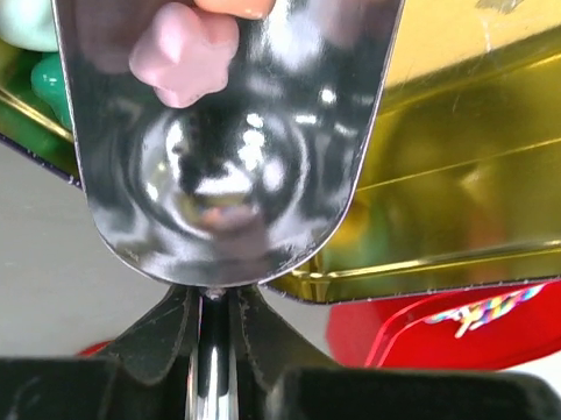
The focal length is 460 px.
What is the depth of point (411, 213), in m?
0.185
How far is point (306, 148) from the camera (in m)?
0.102
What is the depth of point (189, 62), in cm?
9.2
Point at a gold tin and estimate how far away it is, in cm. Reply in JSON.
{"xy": [478, 191], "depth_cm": 17.7}
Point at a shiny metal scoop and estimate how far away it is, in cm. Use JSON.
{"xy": [218, 193], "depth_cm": 10.6}
